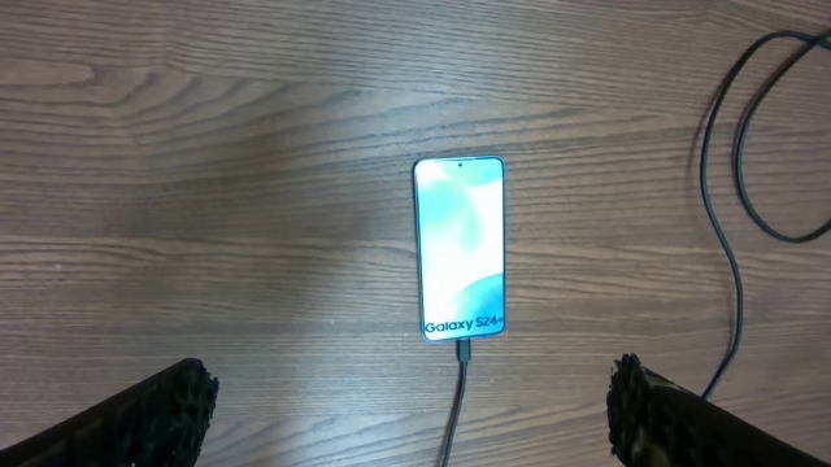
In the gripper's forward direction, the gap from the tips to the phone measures 9.6 inches.
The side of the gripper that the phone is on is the right.
